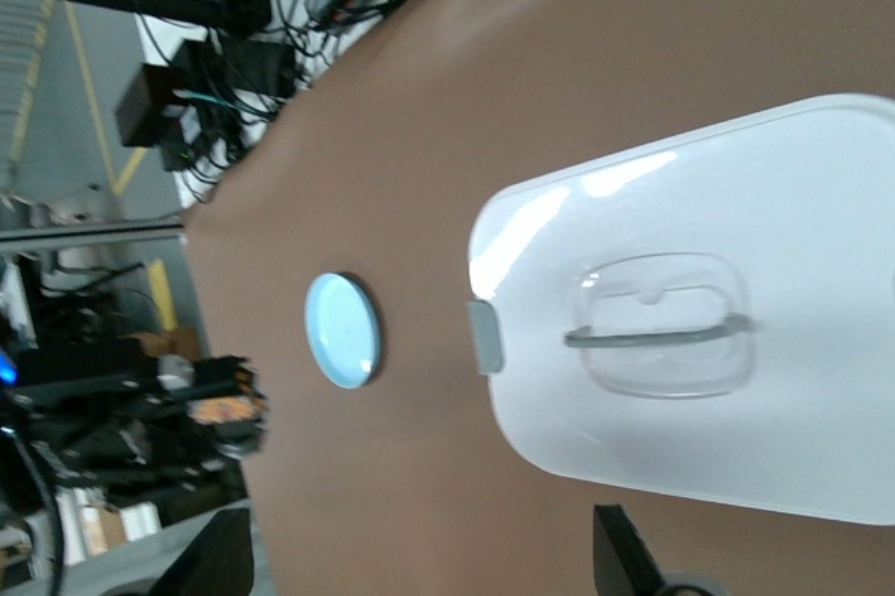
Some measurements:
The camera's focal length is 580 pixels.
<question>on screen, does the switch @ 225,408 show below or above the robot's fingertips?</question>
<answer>In the frame, the switch @ 225,408 is above the robot's fingertips.</answer>
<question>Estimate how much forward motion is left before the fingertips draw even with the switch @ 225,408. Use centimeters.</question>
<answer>19.8cm from the fingertips.</answer>
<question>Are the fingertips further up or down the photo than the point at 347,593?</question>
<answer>In the photo, the fingertips appear further up.</answer>
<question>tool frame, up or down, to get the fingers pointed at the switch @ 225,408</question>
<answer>Move the gripper down.</answer>
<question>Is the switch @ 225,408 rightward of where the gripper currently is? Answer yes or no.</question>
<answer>No</answer>
